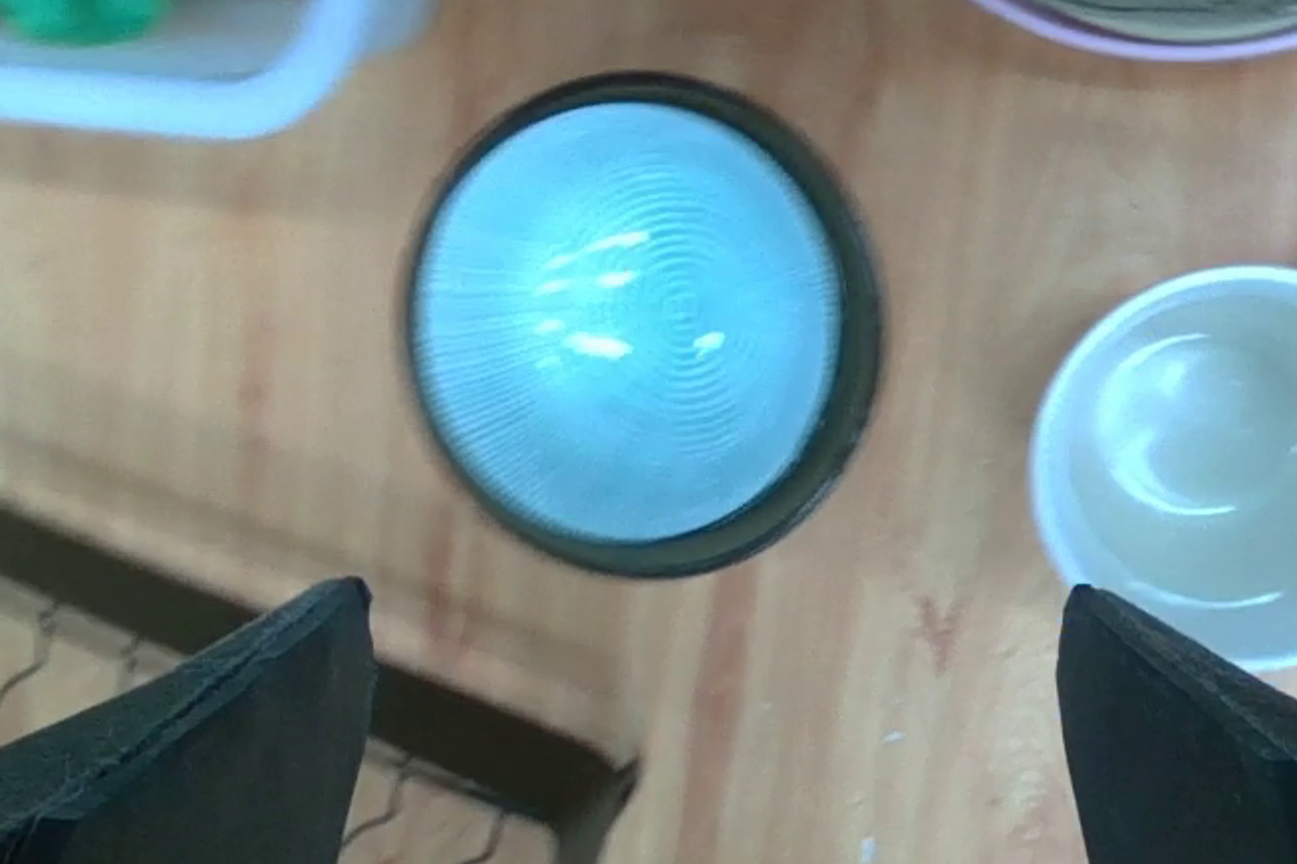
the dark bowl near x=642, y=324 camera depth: 37 centimetres.
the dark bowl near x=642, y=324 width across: 12 centimetres.
